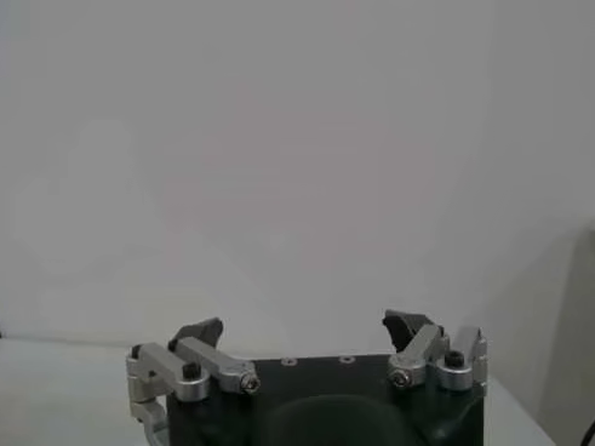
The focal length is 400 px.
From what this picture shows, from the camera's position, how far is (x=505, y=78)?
54.4 cm

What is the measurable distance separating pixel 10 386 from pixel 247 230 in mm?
341

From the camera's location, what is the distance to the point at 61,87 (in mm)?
546

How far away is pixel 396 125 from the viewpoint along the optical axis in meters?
0.551

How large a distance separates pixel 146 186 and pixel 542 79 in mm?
561

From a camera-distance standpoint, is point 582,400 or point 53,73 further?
point 582,400

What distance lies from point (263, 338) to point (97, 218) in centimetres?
29.8

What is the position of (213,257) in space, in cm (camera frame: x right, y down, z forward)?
(-12.1, 5.0, 57.4)

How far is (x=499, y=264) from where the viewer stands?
0.577m

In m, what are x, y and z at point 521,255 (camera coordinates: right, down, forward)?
(0.318, 0.046, 0.575)

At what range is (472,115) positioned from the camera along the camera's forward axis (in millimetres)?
550

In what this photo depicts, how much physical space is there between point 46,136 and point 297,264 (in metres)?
0.401

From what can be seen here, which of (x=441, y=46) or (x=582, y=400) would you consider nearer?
(x=441, y=46)

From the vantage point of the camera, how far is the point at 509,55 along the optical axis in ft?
1.772

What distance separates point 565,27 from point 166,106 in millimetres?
541

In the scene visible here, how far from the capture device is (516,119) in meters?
0.551

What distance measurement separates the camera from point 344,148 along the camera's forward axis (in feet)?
1.820

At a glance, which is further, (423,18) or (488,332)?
(488,332)

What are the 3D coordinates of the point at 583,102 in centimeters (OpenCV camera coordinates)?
(38.5, -16.2, 54.9)

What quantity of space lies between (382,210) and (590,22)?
14.22 inches

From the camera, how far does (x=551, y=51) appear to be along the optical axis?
540mm
